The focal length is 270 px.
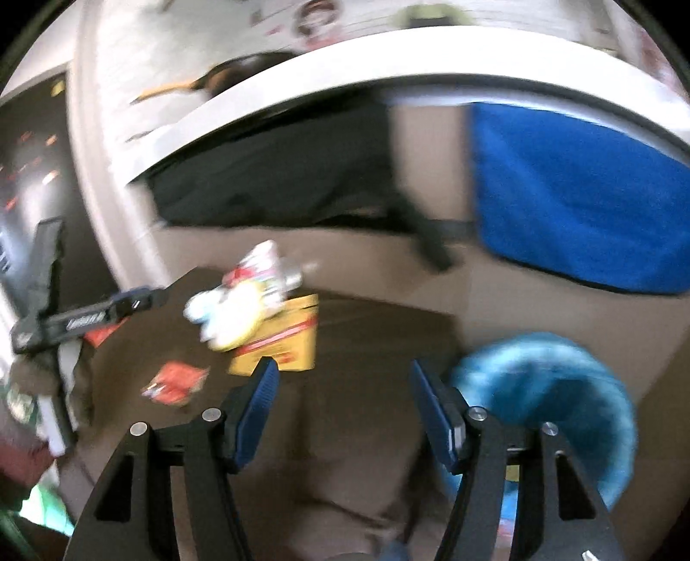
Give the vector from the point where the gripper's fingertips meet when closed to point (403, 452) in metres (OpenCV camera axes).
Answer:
(0.051, 0.102, 0.069)

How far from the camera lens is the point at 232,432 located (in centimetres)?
6.7

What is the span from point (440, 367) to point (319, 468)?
164 millimetres

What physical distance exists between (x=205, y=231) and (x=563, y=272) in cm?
62.0

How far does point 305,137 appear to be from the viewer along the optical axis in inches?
11.04

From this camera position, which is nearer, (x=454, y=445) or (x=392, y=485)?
(x=454, y=445)

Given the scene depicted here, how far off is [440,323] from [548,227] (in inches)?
7.07

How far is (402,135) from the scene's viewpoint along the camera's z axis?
9.24 inches

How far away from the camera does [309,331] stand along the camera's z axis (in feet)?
1.128

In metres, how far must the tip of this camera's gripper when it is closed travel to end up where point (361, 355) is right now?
0.175

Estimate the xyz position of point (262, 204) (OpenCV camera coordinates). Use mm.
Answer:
(-119, -128, 362)

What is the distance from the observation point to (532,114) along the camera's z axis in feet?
0.493

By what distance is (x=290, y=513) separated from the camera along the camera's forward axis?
0.158 meters

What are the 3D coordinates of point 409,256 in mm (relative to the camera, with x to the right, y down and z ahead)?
(80, -43, 317)

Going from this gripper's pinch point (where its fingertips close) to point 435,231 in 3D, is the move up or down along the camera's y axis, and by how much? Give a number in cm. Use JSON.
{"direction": "up", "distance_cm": 9.7}

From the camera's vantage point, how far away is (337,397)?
0.255m

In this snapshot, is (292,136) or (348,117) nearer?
(348,117)

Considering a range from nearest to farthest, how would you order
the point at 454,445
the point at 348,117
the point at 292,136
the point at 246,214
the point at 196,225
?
the point at 454,445 < the point at 348,117 < the point at 292,136 < the point at 246,214 < the point at 196,225

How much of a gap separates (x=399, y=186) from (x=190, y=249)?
56.1cm

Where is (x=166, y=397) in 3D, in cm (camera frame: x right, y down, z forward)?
(-21.4, 12.7, 25.1)

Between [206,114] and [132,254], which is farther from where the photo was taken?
[132,254]

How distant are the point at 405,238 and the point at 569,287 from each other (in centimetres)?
21.1

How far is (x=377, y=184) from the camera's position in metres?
0.263

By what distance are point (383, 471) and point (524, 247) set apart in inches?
9.85

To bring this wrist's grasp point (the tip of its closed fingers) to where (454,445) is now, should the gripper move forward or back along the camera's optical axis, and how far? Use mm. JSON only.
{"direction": "back", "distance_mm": 66}

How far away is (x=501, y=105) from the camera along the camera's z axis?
6.42 inches

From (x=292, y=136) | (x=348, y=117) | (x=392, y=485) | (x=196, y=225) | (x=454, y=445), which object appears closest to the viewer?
(x=454, y=445)
